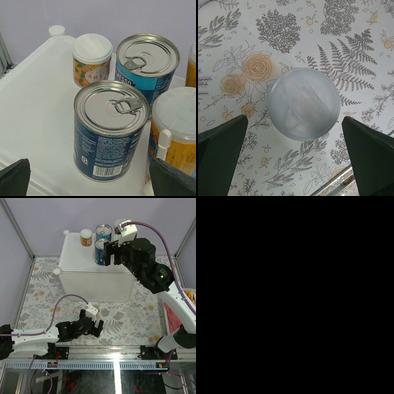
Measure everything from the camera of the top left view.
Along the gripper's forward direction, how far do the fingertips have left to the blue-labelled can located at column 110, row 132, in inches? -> around 3.0 in
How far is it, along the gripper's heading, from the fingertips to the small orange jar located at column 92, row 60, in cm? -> around 24.0 cm
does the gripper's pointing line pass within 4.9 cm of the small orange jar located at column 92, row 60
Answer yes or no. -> no
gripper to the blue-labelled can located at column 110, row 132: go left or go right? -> right
